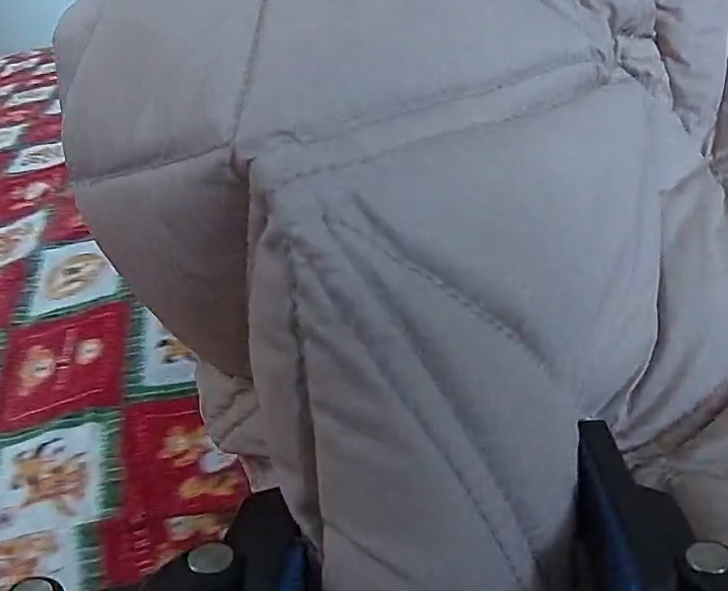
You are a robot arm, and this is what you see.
Pixel <55, 192> — depth in millimetres? Reply in plain English. -> The range from the camera to pixel <55, 192> is 575 mm.
Please report the distance between the lens and pixel <197, 575>. Give it in millimetres. Reply in plain English. -> Along the camera's viewing axis, pixel <197, 575> is 81 mm out.
How much distance separates the camera from pixel <460, 133> in millimetres? Reply in plain English. -> From where the picture was taken, pixel <460, 133> is about 106 mm away.
Estimate the distance between the camera and pixel <130, 490>. Give it in millimetres. Reply in plain English. -> In this image, the depth of pixel <130, 490> is roughly 295 mm.
What distance is pixel <592, 526> from the camera at in millimetres? Reply in plain English. -> Along the camera's viewing axis, pixel <592, 526> is 95 mm out.
From this vantage point, how far off is pixel <324, 327> in millimetres? Reply in plain English. -> The depth at pixel <324, 327> is 92 mm.
